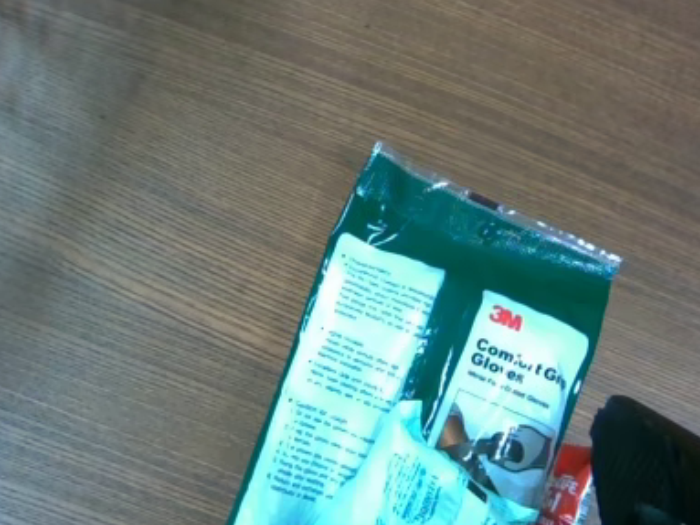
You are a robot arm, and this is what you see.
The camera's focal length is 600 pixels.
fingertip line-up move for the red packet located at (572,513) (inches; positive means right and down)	(4.8, 5.8)
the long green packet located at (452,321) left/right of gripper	right
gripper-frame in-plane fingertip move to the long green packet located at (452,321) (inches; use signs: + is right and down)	(3.0, 3.3)
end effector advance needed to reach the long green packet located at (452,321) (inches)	6.0
